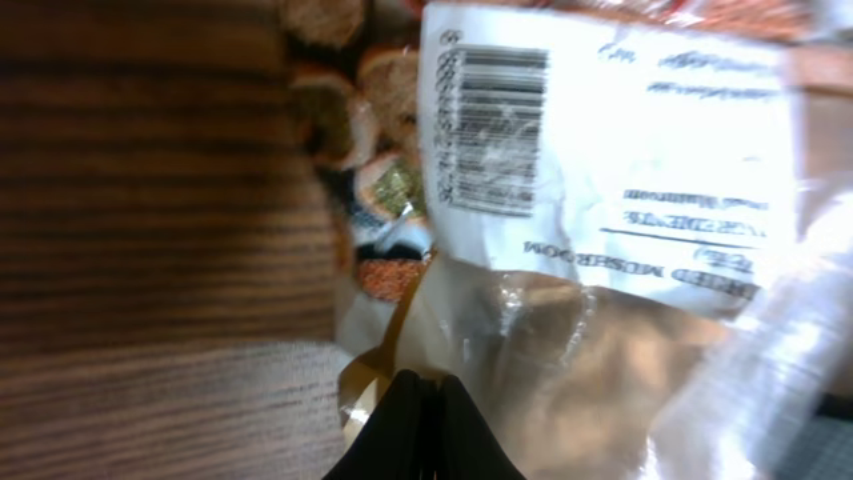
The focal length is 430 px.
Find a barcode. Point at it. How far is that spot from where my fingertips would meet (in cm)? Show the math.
Where the fingertips would meet: at (423, 394), depth ~ 9.5 cm
Barcode: at (493, 78), depth ~ 8.5 cm
Forward = object depth - fingertip depth = 8.5 - 9.5 = -1.0 cm
Right of the fingertips ~ 1.4 cm
Down from the fingertips ~ -6.6 cm
Total distance = sqrt(forward**2 + right**2 + down**2) = sqrt((-1.0)**2 + 1.4**2 + (-6.6)**2) = 6.8 cm
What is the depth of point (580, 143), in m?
0.10
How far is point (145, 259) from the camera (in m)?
0.08
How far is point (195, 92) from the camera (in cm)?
7.3
